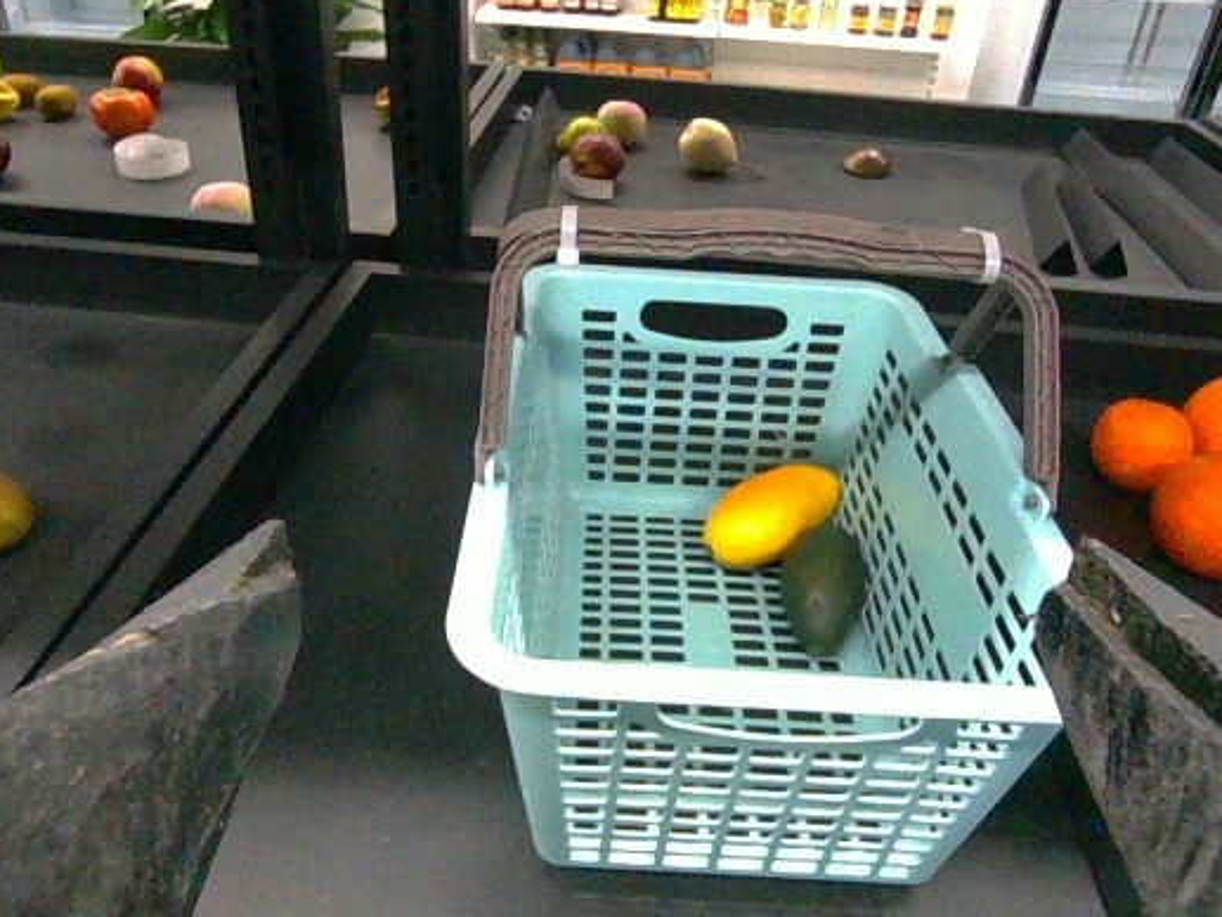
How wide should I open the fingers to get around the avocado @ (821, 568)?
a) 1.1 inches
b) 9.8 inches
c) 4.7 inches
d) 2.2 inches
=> d) 2.2 inches
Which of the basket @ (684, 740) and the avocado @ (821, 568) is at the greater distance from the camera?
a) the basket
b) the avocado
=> b) the avocado
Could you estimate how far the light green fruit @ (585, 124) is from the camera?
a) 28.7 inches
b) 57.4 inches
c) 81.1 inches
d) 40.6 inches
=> b) 57.4 inches
